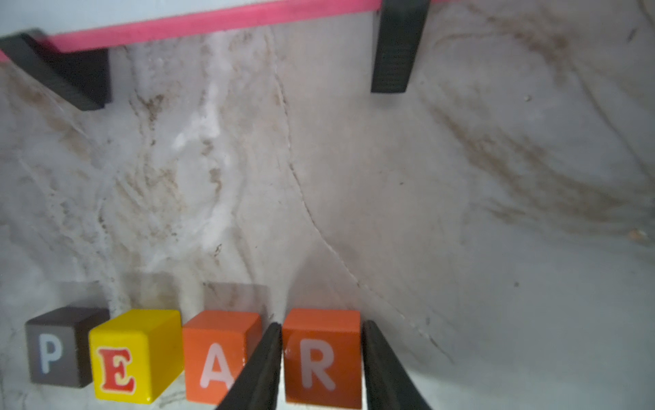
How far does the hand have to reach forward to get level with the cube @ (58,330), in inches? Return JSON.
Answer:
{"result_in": 0.3}
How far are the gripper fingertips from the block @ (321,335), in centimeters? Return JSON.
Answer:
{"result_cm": 1.5}
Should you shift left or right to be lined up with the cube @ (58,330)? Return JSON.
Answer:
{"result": "left"}
